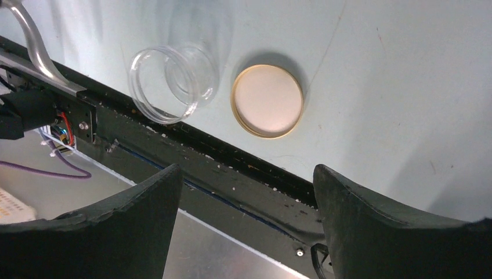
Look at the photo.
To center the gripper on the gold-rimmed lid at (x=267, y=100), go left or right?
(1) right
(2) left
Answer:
1
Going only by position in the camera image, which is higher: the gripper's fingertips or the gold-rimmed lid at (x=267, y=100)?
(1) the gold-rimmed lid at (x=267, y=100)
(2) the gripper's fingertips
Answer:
1
